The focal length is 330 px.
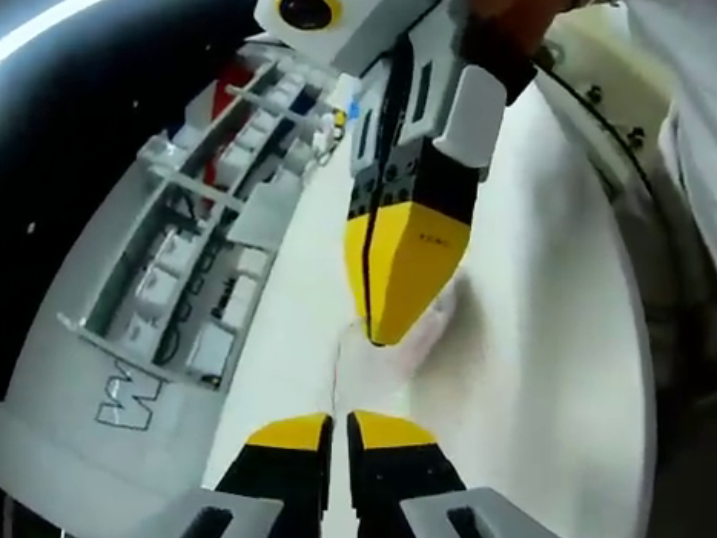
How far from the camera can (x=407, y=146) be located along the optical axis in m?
0.110

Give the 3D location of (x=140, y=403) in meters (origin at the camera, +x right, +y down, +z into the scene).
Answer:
(-1.846, 1.158, 2.139)

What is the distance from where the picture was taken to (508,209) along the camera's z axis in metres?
0.180

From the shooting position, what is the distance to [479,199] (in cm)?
21.3

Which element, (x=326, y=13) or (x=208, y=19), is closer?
(x=326, y=13)

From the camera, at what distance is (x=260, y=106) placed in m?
3.301

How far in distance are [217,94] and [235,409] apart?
4671 millimetres

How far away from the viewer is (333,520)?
186 mm

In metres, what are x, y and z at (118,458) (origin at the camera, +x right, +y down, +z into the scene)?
(-1.963, 1.595, 1.794)

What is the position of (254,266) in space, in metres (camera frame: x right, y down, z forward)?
(-0.940, -0.022, 2.825)

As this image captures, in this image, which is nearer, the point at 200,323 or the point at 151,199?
the point at 151,199

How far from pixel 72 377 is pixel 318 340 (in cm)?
295.7

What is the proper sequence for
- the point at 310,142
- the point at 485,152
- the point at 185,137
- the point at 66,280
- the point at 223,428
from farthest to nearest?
the point at 310,142 > the point at 185,137 > the point at 66,280 > the point at 223,428 > the point at 485,152

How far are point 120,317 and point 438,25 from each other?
3.083 metres

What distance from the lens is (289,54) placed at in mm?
4188

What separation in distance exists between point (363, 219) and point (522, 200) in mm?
103

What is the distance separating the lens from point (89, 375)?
1978 mm

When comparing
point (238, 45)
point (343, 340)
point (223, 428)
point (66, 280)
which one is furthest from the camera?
point (238, 45)

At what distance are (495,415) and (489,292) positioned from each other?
0.068 meters

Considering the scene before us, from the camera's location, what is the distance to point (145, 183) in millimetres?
2985

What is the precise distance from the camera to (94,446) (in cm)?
171.4

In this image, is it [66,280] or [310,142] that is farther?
[310,142]

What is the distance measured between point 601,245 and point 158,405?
9.914ft
